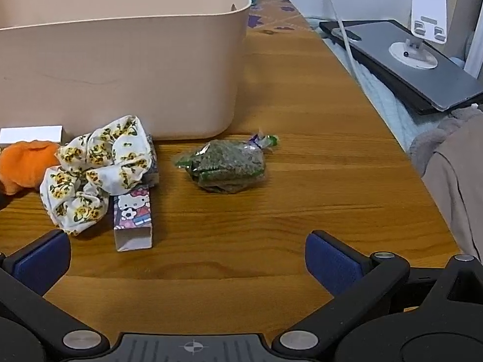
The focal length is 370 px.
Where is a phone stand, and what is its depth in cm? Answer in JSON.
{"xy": [424, 25], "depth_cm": 49.6}
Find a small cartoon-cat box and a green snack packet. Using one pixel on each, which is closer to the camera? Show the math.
Small cartoon-cat box: at (134, 219), depth ≈ 21.8 cm
Green snack packet: at (225, 167), depth ≈ 25.6 cm
Depths: 21.8 < 25.6
Closer: small cartoon-cat box
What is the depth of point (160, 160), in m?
0.30
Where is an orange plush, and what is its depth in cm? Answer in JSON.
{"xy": [25, 165], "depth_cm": 24.7}
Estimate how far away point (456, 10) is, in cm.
66.6
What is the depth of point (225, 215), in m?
0.25
